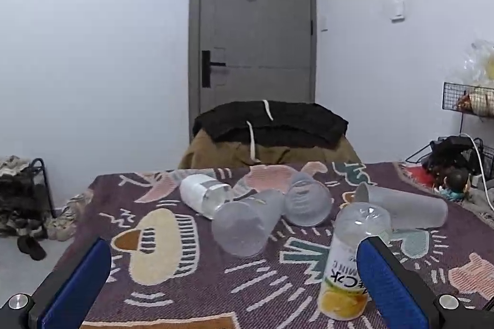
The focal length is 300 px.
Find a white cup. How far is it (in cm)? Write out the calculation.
Location: (203, 193)
Endpoints: (194, 210), (212, 177)
Size in the image = √((212 − 194)² + (210 − 177)²) = 38 px
Physical size ≈ 6.9 cm
Depth = focal length × physical size ÷ size in the image = 300 × 6.9 ÷ 38 = 54.5 cm
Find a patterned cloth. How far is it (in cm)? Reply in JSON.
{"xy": [230, 298], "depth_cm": 33.1}
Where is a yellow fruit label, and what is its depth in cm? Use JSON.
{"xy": [349, 262], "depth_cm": 26.3}
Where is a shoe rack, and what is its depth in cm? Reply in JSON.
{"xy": [7, 198], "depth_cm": 149.6}
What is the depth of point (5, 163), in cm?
147.7
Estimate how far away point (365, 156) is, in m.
1.512
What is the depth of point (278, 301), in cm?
32.4
